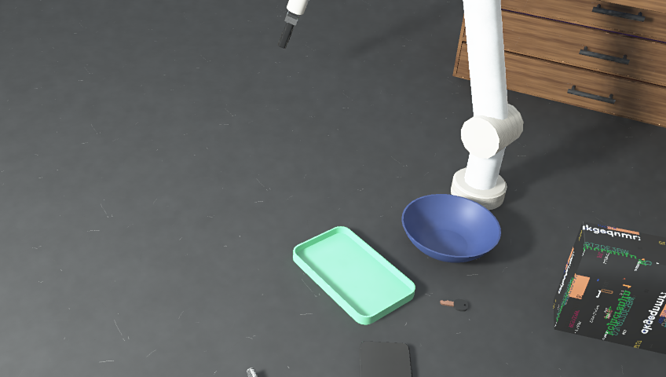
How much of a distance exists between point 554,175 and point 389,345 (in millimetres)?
583

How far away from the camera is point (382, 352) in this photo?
0.880m

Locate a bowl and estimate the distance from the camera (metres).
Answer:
(451, 227), 1.114 metres

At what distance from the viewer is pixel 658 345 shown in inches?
35.76

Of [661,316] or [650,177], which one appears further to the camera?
[650,177]

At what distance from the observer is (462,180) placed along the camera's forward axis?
1179mm

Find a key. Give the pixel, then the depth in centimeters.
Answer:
(456,305), 96.6 centimeters

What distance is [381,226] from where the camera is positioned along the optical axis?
111.3cm

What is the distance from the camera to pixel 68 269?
3.239ft

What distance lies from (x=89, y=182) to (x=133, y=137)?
0.165m

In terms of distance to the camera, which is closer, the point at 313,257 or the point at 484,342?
the point at 484,342

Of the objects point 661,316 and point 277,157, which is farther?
point 277,157

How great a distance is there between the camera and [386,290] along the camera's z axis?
98.4cm

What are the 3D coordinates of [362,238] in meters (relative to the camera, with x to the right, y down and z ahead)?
(0.050, 0.085, 1.085)

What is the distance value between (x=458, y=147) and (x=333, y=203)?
0.338 metres

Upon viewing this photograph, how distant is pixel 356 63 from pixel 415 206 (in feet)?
2.136

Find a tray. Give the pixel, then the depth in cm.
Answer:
[353, 274], 100.8 cm

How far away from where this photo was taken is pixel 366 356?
0.872 m

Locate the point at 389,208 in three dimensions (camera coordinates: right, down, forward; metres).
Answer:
(0.102, 0.037, 1.156)

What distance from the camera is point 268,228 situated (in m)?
1.093
